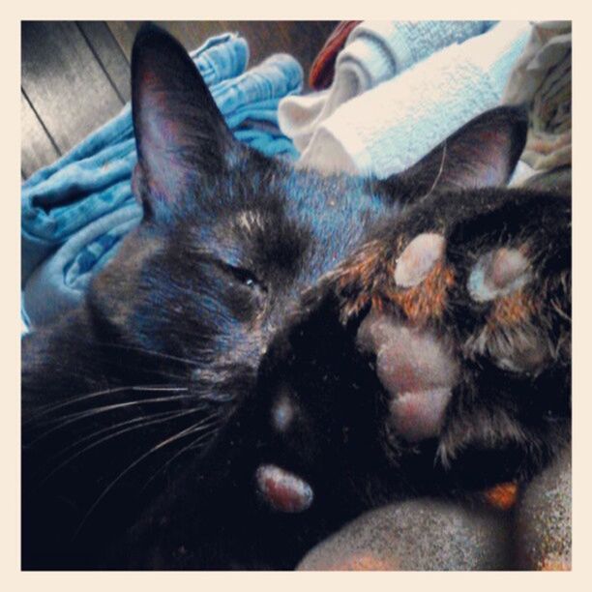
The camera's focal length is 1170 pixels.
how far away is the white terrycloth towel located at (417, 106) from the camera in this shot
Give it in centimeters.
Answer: Roughly 74.5 cm.
